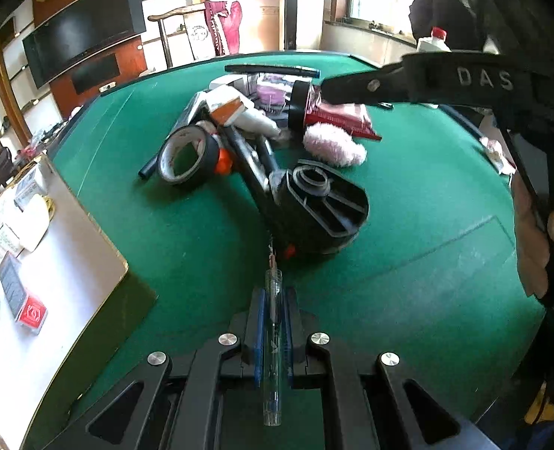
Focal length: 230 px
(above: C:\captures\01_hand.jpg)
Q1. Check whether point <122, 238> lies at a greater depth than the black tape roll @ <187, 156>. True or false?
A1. False.

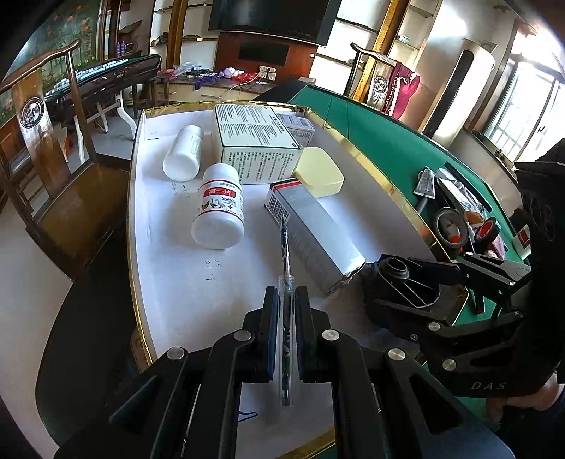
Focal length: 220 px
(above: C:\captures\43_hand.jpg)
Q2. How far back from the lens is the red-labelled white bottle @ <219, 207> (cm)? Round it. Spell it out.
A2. Twelve centimetres.

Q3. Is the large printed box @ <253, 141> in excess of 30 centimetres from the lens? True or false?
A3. False.

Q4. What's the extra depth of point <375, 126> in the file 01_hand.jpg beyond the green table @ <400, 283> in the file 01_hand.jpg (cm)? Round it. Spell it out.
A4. Thirteen centimetres.

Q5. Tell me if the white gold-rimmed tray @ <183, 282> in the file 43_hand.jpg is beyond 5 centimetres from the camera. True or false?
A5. True.

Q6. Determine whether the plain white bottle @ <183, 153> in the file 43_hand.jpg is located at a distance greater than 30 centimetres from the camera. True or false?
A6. False.

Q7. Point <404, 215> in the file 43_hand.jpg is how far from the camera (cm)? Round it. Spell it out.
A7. Nineteen centimetres.

